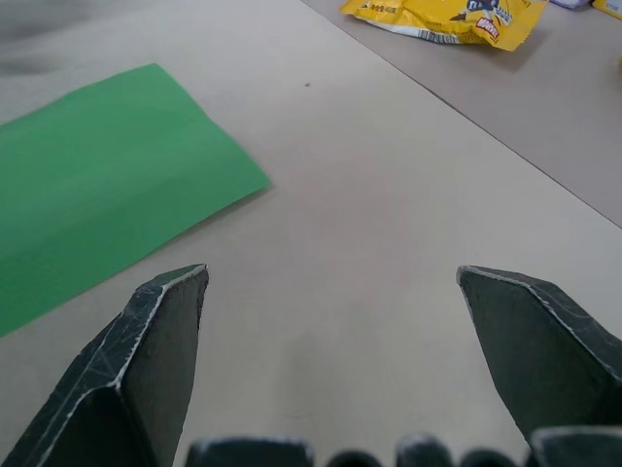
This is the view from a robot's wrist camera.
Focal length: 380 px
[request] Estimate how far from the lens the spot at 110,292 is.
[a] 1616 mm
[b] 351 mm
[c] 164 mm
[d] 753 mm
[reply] [c]
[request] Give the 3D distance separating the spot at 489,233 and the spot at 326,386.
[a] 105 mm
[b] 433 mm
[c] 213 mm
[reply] [a]
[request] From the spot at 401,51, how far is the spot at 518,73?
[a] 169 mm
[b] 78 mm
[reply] [b]
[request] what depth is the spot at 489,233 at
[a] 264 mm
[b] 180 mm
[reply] [b]
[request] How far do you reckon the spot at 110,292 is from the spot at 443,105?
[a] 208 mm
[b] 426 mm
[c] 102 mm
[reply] [a]
